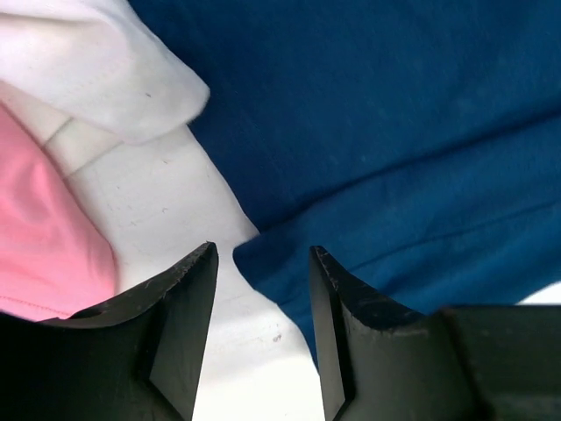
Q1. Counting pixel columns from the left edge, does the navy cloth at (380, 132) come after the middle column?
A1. yes

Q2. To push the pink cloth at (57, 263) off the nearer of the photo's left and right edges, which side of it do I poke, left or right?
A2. right

